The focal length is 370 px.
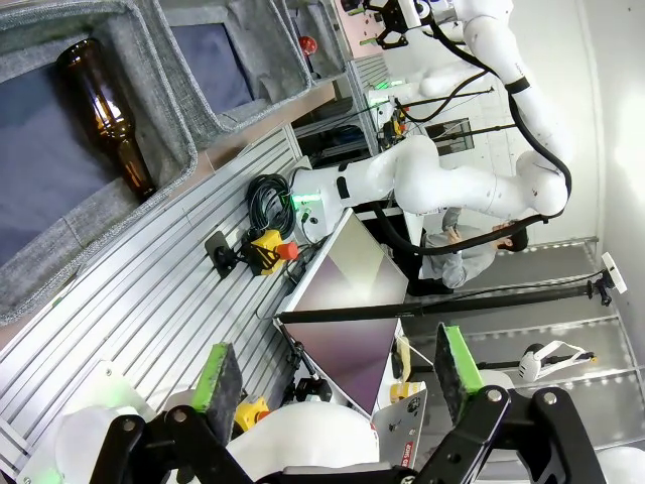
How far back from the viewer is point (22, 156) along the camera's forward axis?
252 mm

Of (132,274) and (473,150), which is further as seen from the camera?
(473,150)

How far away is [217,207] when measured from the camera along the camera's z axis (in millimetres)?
722

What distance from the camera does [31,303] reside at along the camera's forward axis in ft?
0.670

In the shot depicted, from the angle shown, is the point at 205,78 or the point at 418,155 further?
the point at 418,155

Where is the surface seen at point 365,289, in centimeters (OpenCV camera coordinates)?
(12.8, 12.8, 111.0)

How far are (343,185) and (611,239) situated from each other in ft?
11.592

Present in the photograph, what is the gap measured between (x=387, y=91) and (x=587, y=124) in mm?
2355

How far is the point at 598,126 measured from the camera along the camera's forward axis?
267.1cm

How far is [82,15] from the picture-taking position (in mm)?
252

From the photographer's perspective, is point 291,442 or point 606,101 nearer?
point 291,442

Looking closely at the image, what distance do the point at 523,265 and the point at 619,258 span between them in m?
1.080

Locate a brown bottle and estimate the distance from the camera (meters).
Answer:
[106,112], 0.312 meters

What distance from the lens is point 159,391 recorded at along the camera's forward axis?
1.714 ft

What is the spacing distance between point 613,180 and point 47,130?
3.936 m

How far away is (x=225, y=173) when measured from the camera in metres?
0.756

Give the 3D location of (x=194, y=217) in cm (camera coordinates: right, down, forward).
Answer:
(-24.4, -5.8, 65.6)

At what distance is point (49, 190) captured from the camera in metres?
0.282
